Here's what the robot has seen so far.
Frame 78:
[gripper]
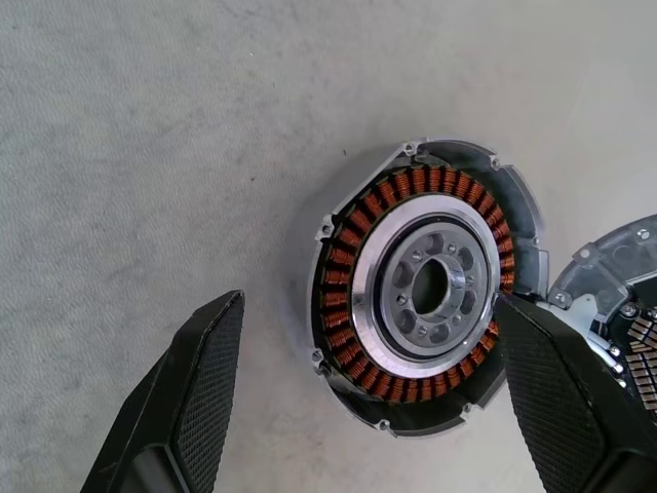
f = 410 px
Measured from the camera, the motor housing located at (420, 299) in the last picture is 14.5 cm away.
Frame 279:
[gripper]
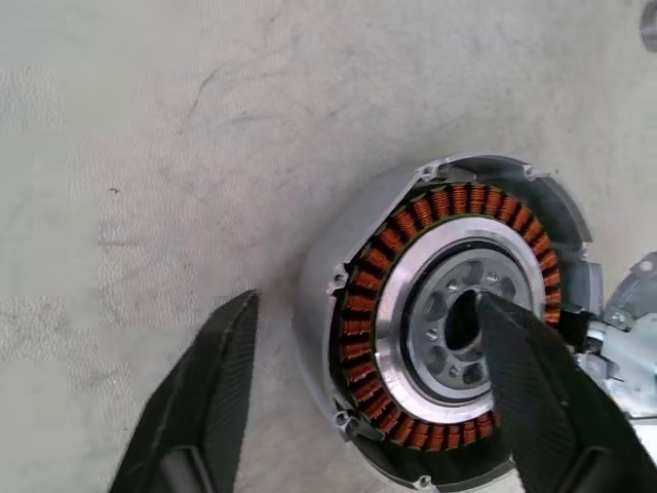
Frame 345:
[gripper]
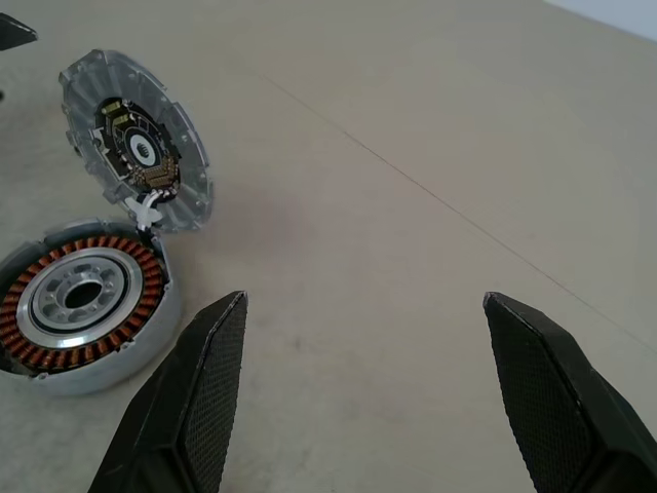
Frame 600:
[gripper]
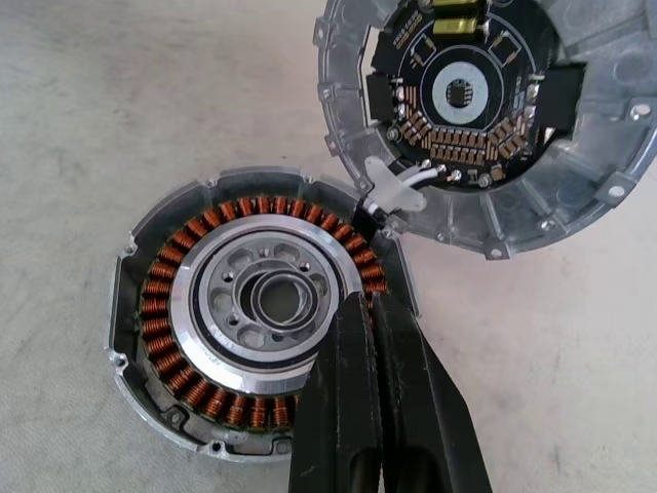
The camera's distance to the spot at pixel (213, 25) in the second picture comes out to 10.2 cm.
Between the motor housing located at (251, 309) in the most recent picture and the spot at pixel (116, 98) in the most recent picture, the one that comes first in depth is the motor housing located at (251, 309) in the most recent picture.
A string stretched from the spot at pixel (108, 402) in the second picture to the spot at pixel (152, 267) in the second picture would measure 3.3 cm.
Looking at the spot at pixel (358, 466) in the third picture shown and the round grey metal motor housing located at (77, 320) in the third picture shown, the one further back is the round grey metal motor housing located at (77, 320) in the third picture shown.
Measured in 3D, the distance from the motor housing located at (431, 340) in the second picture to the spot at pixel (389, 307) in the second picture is 1.8 cm.
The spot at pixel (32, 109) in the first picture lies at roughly 10.0 cm from the camera.
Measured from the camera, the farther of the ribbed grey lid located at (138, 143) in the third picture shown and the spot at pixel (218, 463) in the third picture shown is the ribbed grey lid located at (138, 143) in the third picture shown.
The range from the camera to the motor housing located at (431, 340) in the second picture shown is 11.3 cm.
